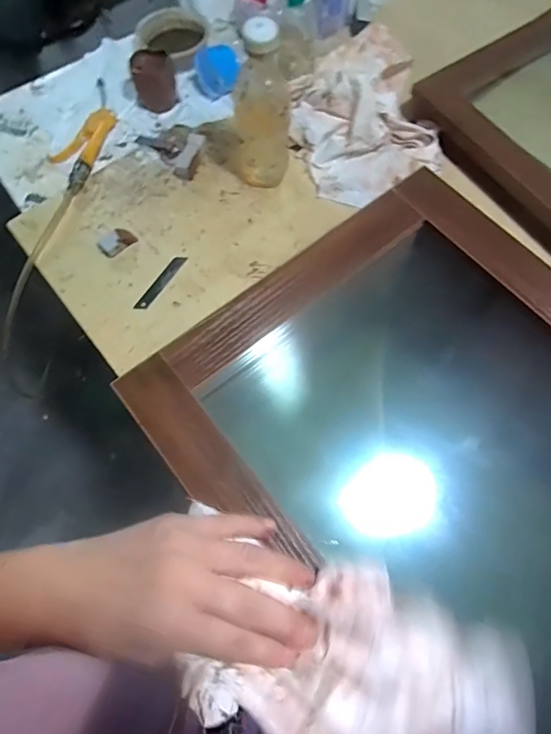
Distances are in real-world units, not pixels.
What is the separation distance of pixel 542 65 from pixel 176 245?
2.816ft

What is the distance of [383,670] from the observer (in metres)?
0.245

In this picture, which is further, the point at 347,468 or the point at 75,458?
the point at 75,458

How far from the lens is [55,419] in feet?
4.833

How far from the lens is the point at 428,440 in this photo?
57.6cm

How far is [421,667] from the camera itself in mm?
243

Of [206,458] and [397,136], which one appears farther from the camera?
[397,136]

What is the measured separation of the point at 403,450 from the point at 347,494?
0.105m

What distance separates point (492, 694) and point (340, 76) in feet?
2.269

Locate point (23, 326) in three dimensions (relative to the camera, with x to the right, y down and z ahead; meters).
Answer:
(-0.854, -0.138, 1.455)

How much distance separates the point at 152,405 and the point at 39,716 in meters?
0.182

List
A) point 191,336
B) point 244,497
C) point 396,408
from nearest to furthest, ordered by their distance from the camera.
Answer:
point 244,497 < point 191,336 < point 396,408

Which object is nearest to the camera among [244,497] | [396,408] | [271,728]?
[271,728]

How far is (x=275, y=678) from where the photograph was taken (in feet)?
0.828

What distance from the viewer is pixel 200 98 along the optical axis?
745 millimetres

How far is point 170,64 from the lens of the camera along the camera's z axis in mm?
698

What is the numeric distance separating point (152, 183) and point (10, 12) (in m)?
1.021

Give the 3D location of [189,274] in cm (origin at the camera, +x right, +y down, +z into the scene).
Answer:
(-12.1, -13.0, 60.2)

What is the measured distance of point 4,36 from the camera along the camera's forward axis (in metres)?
1.237

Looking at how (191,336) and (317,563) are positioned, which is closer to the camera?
(317,563)

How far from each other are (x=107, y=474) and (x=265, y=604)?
4.304 ft

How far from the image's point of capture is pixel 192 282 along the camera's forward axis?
598mm

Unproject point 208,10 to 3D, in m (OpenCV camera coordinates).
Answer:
(-0.124, -0.654, 0.800)
